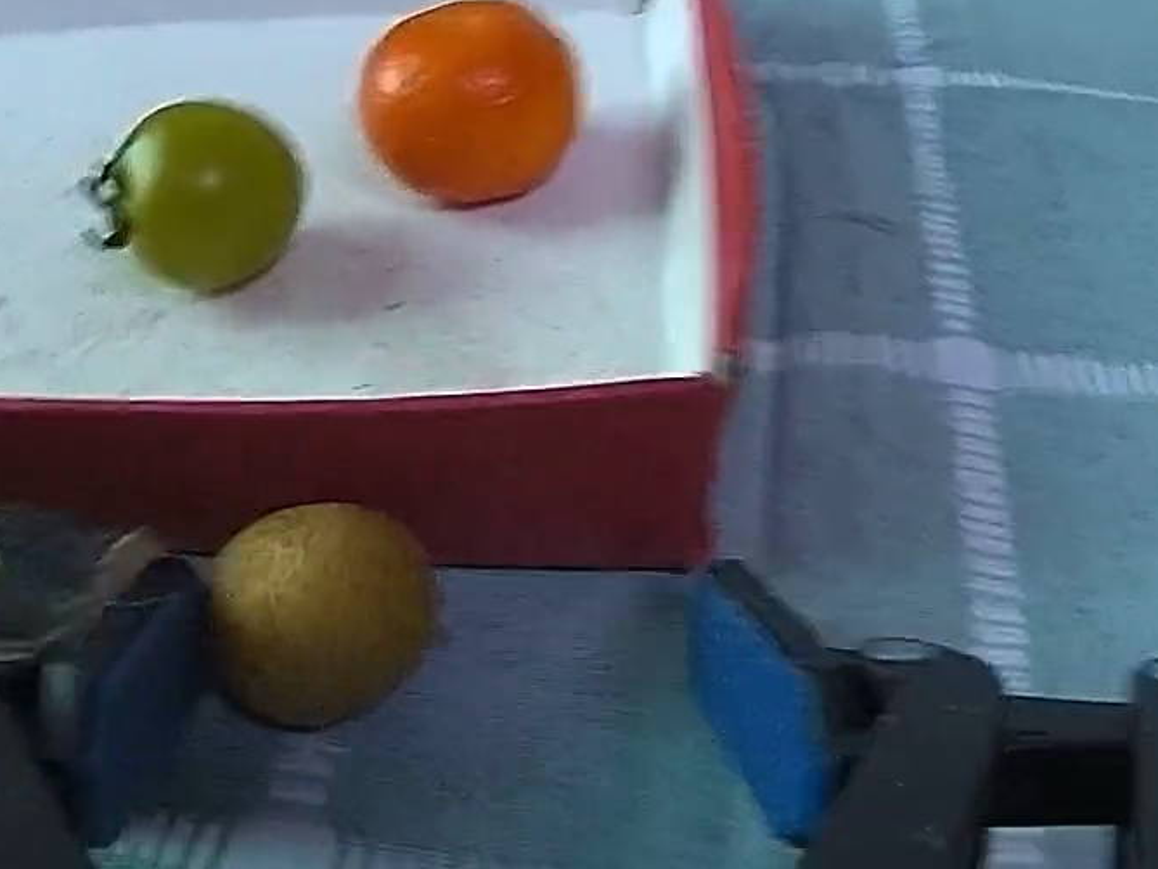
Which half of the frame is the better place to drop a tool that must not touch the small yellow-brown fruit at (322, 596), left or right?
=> Right.
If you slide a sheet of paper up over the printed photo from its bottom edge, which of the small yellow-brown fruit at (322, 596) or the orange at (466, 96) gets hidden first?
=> The small yellow-brown fruit.
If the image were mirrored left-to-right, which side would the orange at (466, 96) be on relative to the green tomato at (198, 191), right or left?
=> Left.
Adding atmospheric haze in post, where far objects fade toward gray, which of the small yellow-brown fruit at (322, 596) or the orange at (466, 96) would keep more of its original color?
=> The small yellow-brown fruit.
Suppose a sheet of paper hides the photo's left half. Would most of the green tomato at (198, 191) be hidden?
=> Yes.
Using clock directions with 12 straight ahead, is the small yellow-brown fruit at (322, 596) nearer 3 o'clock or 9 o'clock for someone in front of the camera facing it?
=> 3 o'clock.
